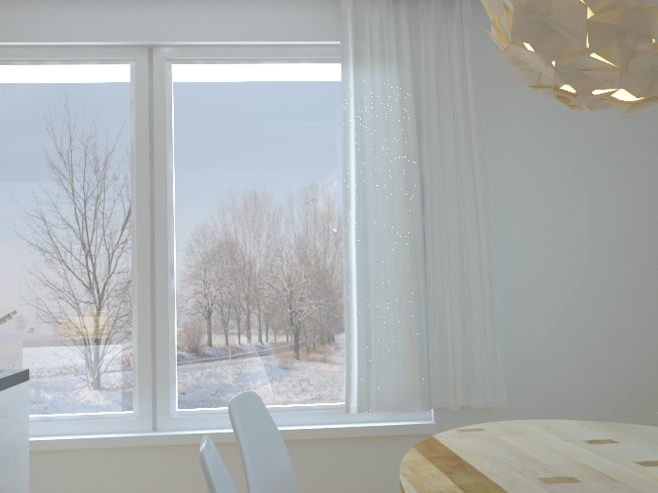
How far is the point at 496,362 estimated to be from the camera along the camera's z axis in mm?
4127

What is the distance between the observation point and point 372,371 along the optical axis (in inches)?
160

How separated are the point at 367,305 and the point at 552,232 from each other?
103cm

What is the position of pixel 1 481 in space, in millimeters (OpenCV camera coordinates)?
(-1027, 736, 2632)

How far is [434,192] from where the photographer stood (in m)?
4.16

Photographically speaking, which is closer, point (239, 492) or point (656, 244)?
point (239, 492)

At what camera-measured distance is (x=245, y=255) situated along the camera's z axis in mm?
4206

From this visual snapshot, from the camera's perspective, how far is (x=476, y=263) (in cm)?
416

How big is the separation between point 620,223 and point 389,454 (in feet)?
5.46

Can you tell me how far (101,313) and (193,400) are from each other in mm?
626

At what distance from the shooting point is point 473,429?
2794 mm

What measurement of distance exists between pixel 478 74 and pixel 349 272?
123 cm

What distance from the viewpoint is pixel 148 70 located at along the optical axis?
4.22 metres

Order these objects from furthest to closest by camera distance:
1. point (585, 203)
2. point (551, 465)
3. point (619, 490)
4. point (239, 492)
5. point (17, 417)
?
point (585, 203), point (239, 492), point (17, 417), point (551, 465), point (619, 490)

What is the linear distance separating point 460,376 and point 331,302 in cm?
73

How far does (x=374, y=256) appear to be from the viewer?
13.3 feet

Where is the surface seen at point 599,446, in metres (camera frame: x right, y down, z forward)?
(0.78, 0.57, 2.44)

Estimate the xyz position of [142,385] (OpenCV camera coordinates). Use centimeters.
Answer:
(-91, 68, 408)

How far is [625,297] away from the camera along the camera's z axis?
4291 millimetres

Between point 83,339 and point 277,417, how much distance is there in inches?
40.4

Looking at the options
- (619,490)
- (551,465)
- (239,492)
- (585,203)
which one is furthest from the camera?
(585,203)

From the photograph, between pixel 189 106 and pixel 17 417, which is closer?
pixel 17 417

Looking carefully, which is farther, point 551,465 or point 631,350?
point 631,350
